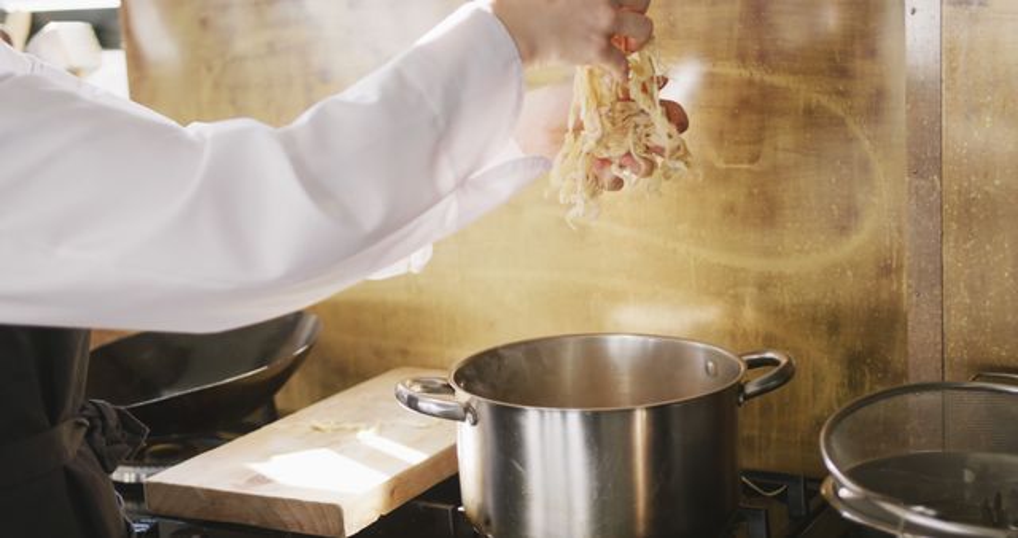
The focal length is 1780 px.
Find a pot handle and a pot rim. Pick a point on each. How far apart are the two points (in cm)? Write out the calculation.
Pot handle: at (430, 405), depth: about 146.0 cm
Pot rim: at (600, 409), depth: about 138.0 cm
Gap across the image: about 13.5 cm
Depth gap = 146.0 - 138.0 = 8.0 cm
Straight-line distance = sqrt(gap across the image^2 + depth gap^2) = sqrt(13.5^2 + 8.0^2) = 15.7 cm
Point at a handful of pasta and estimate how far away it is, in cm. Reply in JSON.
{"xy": [617, 136], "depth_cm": 146.1}
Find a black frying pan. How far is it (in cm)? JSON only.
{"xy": [201, 373], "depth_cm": 193.4}
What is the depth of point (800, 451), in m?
1.680
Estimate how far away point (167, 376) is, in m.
1.932
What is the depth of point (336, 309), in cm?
198.6
